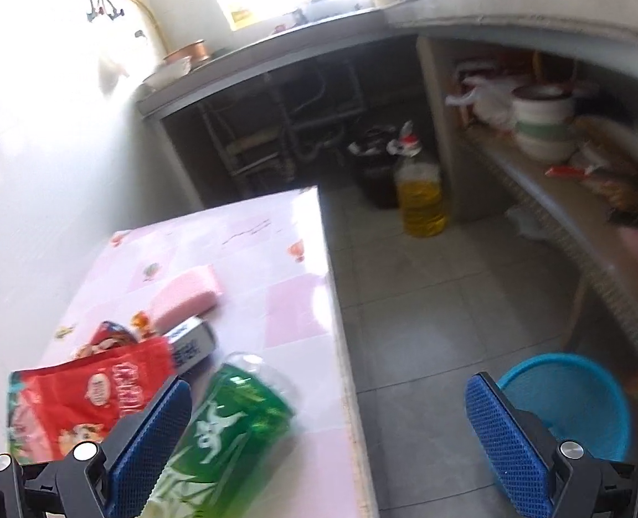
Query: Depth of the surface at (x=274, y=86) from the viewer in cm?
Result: 117.5
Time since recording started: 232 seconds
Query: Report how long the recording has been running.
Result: The recording has been running for 232 seconds.
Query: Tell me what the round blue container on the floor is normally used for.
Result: Holding or carrying things
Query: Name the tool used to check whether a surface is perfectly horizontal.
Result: A spirit level
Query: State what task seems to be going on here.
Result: The gripper seems to be getting ready to pick up or sort items on a table.
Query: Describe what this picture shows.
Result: An open two-fingered gripper with blue textured pads is beside a pale pink table holding a red packet, a green container, a small box and a pink object, with a bottle of yellow liquid and a blue basket on the tiled floor.
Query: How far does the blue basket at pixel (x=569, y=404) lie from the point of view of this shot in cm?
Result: 42.7
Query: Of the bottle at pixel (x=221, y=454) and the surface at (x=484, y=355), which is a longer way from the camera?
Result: surface at (x=484, y=355)
